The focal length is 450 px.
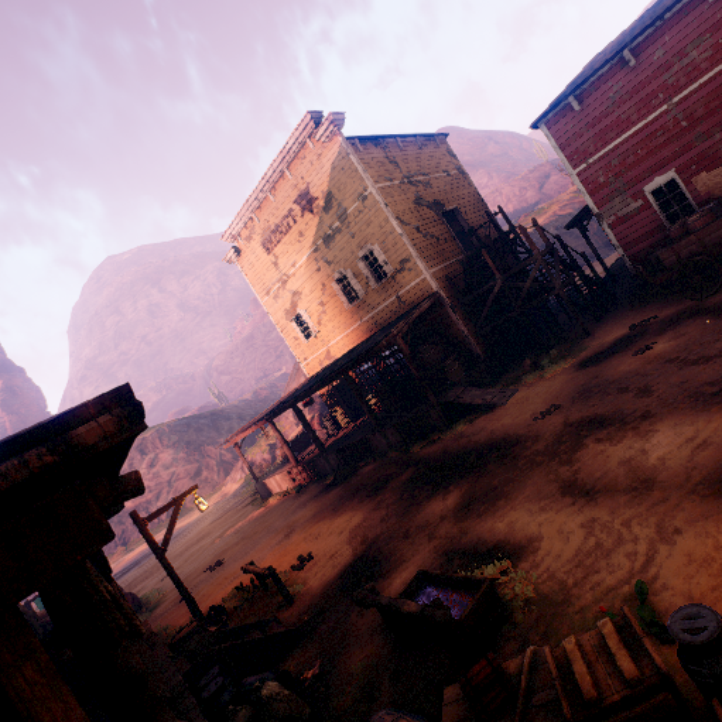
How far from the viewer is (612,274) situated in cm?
1857

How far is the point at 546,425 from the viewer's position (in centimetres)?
1010

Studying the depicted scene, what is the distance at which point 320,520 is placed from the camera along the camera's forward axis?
14.3 metres

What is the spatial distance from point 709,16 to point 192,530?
3458 cm

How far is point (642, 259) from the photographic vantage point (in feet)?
46.9

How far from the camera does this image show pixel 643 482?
6.07m

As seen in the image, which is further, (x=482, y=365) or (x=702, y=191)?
(x=482, y=365)

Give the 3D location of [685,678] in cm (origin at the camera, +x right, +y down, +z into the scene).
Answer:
(258, 251, 351)

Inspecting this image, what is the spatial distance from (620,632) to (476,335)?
15266 mm

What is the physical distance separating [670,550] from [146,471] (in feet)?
183

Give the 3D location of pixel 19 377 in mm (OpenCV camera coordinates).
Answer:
(-57320, 2621, 80826)

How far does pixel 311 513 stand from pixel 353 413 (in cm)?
880

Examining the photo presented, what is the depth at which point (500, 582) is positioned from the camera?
6.04m

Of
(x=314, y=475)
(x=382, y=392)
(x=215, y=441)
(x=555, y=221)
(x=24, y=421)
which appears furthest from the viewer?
(x=24, y=421)

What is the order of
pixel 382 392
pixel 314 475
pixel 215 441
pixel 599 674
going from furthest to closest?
pixel 215 441
pixel 314 475
pixel 382 392
pixel 599 674

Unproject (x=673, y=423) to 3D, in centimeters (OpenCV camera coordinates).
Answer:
(501, 99, 695)

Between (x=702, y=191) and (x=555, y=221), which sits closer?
(x=702, y=191)

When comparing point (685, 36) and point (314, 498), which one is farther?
point (314, 498)

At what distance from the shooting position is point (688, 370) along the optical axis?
27.0ft

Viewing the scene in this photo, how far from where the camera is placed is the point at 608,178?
14.0 meters

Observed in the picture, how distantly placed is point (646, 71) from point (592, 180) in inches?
126

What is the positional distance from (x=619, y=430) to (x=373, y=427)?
1133cm

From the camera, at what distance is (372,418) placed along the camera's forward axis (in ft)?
55.6
